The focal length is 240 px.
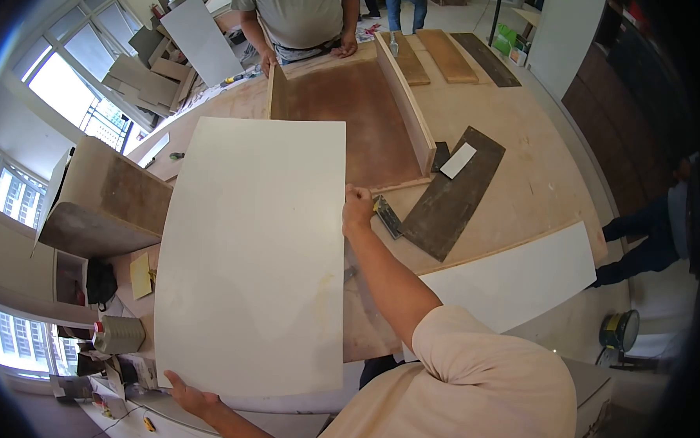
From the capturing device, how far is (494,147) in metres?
0.656

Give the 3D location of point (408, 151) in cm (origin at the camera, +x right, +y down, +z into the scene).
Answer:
(17.9, -20.6, 70.2)

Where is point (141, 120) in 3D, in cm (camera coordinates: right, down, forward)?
(-284.4, -136.9, 216.5)

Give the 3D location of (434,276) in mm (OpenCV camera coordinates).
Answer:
(215, 145, 573)

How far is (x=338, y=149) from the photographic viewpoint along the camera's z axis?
569mm

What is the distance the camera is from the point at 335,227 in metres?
0.527

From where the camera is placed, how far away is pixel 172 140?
954mm

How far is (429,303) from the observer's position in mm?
370

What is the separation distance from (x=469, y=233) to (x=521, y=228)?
0.615 ft

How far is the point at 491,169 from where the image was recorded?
2.104 ft

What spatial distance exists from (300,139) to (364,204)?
0.221m

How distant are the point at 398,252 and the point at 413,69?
71.0 cm

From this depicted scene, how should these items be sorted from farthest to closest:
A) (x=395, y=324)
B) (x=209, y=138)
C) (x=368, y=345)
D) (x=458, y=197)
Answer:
(x=458, y=197)
(x=368, y=345)
(x=209, y=138)
(x=395, y=324)

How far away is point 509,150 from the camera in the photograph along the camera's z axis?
2.126ft

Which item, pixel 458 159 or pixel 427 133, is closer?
pixel 427 133

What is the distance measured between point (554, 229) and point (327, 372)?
76.8 centimetres

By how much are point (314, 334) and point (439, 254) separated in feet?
1.198

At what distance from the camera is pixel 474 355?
0.718 ft

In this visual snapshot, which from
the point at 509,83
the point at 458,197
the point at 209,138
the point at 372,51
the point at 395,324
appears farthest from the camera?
the point at 372,51

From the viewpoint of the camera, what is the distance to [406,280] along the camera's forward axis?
402 mm

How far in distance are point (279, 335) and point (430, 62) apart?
3.508ft

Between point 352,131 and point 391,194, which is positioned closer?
point 391,194
